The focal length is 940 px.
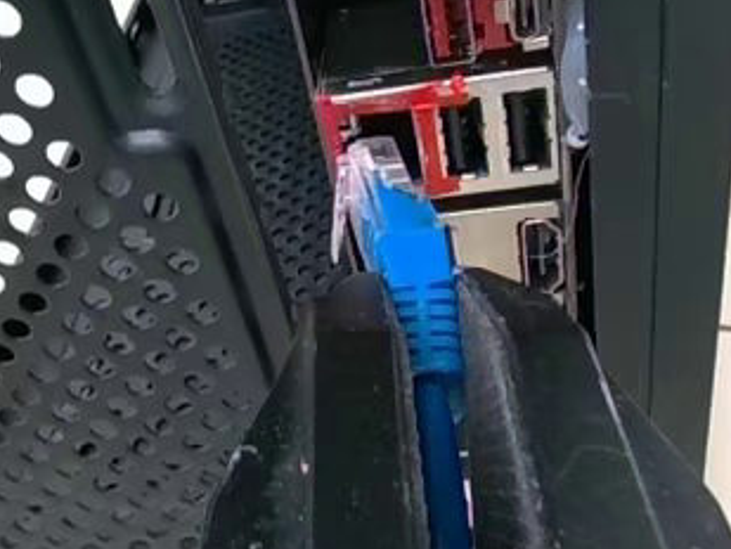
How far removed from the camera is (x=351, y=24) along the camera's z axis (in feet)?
0.427

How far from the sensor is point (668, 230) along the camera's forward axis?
0.134m

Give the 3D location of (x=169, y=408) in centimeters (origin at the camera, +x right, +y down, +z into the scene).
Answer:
(-3.5, 2.3, 16.4)

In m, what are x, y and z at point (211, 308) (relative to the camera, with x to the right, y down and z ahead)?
(-0.025, 0.005, 0.149)

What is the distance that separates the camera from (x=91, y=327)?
14.9 cm

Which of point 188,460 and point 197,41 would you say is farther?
point 188,460

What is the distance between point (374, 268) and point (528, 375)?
27 millimetres

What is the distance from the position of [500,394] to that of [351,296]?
0.057 ft

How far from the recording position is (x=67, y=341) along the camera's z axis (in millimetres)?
151

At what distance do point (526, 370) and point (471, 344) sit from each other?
0.011 m

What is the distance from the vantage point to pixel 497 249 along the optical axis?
0.141 metres

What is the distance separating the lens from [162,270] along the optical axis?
141 millimetres

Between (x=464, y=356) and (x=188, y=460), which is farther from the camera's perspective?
(x=188, y=460)

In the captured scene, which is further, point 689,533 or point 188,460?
point 188,460

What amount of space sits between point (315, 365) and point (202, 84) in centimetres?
5.9

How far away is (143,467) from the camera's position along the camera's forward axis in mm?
175

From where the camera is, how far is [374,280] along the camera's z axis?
0.290ft

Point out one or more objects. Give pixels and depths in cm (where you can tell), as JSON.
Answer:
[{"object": "red-framed port", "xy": [393, 136], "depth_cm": 13.1}, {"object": "blue ethernet cable", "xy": [412, 270]}]
